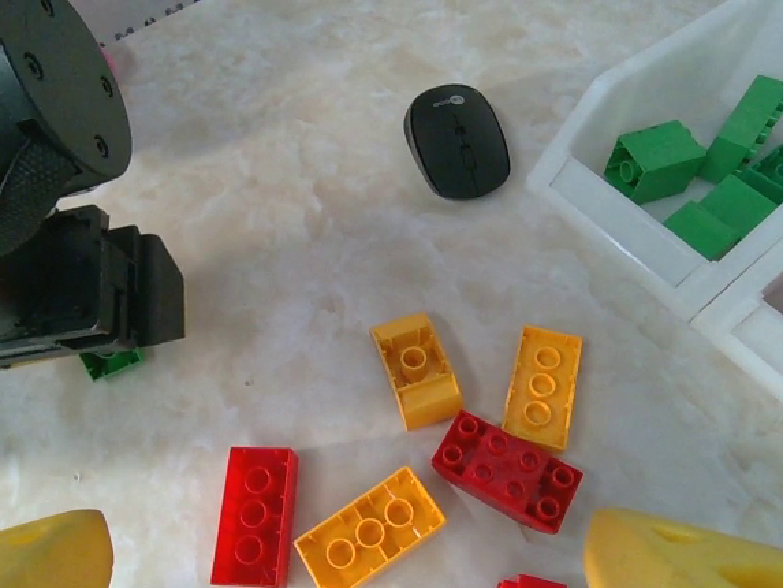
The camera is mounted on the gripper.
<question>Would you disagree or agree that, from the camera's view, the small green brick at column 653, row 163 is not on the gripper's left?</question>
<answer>Agree.</answer>
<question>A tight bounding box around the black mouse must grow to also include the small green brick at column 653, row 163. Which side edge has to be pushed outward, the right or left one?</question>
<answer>Right.</answer>
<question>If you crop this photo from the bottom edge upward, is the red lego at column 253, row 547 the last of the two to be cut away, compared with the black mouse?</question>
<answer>No.</answer>
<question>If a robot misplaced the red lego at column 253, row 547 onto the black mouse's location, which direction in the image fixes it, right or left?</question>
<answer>Left.</answer>
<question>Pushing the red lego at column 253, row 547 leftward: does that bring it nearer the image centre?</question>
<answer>No.</answer>
